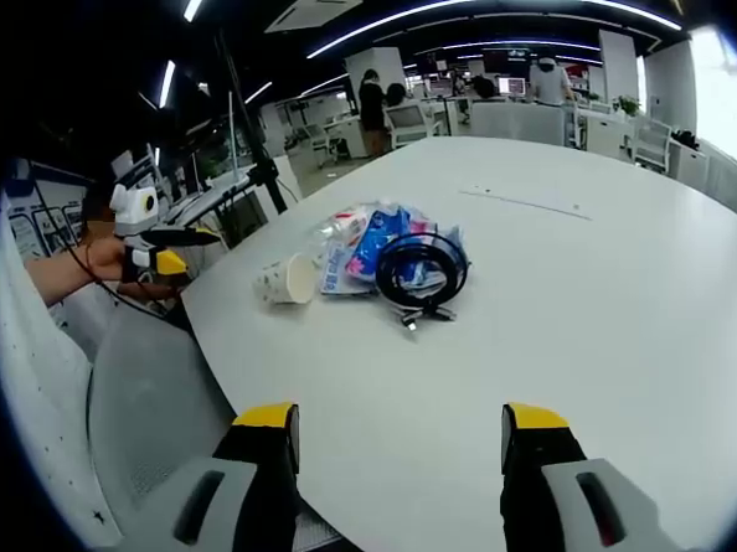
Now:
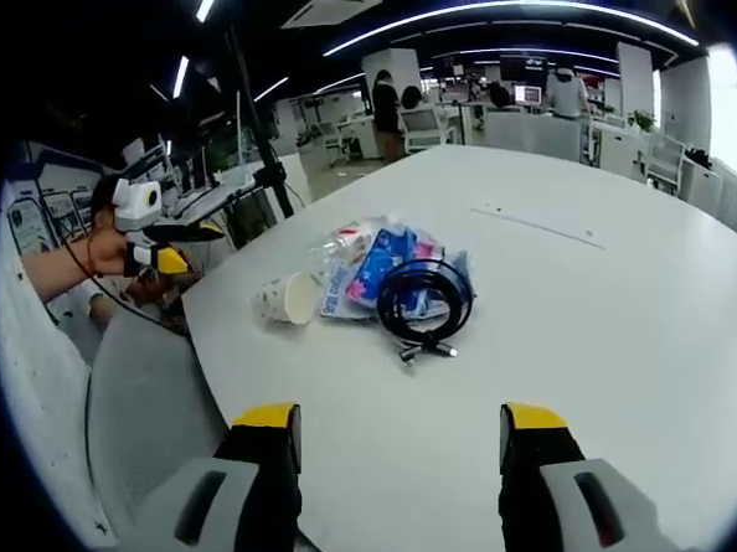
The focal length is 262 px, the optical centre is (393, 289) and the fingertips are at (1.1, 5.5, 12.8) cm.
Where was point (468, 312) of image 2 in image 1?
[464, 278]
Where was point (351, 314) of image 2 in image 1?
[351, 289]
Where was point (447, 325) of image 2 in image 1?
[445, 290]
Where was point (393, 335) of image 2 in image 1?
[394, 303]
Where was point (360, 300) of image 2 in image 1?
[359, 276]
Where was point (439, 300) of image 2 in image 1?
[436, 271]
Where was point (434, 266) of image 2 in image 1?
[429, 239]
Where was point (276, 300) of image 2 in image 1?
[277, 282]
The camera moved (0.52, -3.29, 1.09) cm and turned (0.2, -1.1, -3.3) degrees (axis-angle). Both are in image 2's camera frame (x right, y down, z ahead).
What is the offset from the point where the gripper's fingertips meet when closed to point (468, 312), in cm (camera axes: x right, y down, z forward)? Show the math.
In image 1: (464, 278)
Lens distortion: small
Corrected for the turn = (464, 278) rotated by (-0.2, 1.1, 3.3) degrees = (470, 283)
Shift in y = 283 - 312 = -29 px
Pixels from centre = 283 - 289 = -6 px
Depth = (focal length * move down - pixels from centre * move ahead) / shift = (262 * (-3.29) - (-6) * 1.09) / (-29) = (-861.98 - (-6.54)) / (-29) = -855.44 / (-29) = 29.5 cm
Right of the camera: about 8.6 cm
Down from the camera: about 2.7 cm
Offset = (right, down, depth) - fingertips = (8.6, 2.7, 29.5) - (1.1, 5.5, 12.8) = (7.5, -2.8, 16.7) cm
Between the fingers? no
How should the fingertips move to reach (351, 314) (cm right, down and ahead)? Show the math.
In image 1: (351, 289)
Lens distortion: small
Corrected for the turn = (351, 289) rotated by (-0.2, 1.1, 3.3) degrees = (356, 288)
Shift in y = 288 - 314 = -26 px
Pixels from centre = 288 - 289 = -1 px
Depth = (focal length * move down - pixels from centre * move ahead) / shift = (262 * (-3.29) - (-1) * 1.09) / (-26) = (-861.98 - (-1.09)) / (-26) = -860.89 / (-26) = 33.1 cm
Right of the camera = (x - centre x) * depth / focal length = (351 - 393) * 33.1 / 262 = -5.3 cm
Down from the camera = (y - centre y) * depth / focal length = (314 - 289) * 33.1 / 262 = 3.2 cm
Offset = (right, down, depth) - fingertips = (-5.3, 3.2, 33.1) - (1.1, 5.5, 12.8) = (-6.4, -2.3, 20.3) cm
Between the fingers? no
